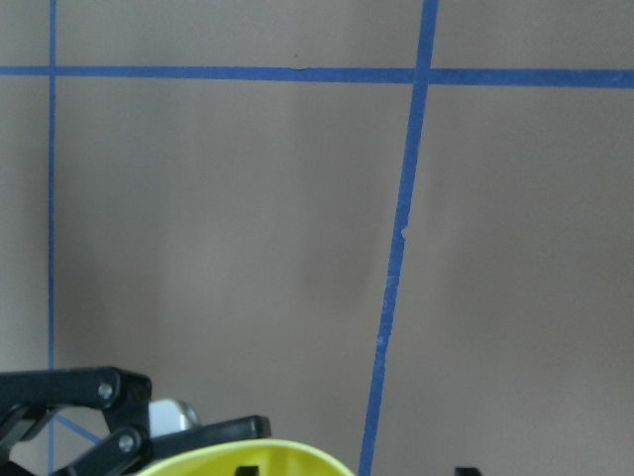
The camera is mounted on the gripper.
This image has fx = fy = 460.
(1) Tell me how much more distant pixel (141, 172) is than pixel (551, 42). Reply in plain English.
Solution: From the viewpoint, pixel (141, 172) is farther than pixel (551, 42) by approximately 17.0 cm.
(2) Measure pixel (322, 16) to pixel (551, 42), straight line. Reply in plain English.
Solution: distance from pixel (322, 16) to pixel (551, 42) is roughly 15.2 cm
(3) Give the depth of pixel (352, 239) relative to the camera. Reply in plain English.
Solution: The range from the camera to pixel (352, 239) is 33.5 cm.
(4) I need the depth offset of pixel (68, 181) relative to pixel (435, 121), please. Reply in plain English.
Solution: Relative to pixel (435, 121), pixel (68, 181) is further back by 18.8 cm.
(5) the depth at pixel (322, 16)? Reply in plain English.
Solution: From the look of it, pixel (322, 16) is 32.5 cm from the camera.
(6) How far do you reckon pixel (435, 121) is from pixel (329, 260)? Reply in plain English.
Solution: distance from pixel (435, 121) to pixel (329, 260) is roughly 12.5 cm
(7) Can you tell how far pixel (329, 260) is from the camera? Reply in plain English.
Solution: Pixel (329, 260) appears at a camera distance of 34.6 cm.
